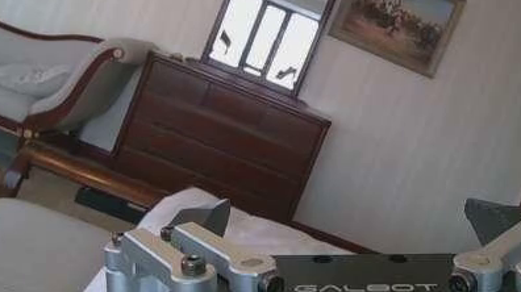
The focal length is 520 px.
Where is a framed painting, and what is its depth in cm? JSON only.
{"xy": [394, 15], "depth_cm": 363.3}
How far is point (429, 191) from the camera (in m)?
3.734
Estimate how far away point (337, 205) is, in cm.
369.4
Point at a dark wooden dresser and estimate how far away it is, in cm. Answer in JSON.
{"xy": [204, 129], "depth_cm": 311.1}
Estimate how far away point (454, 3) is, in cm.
366.2
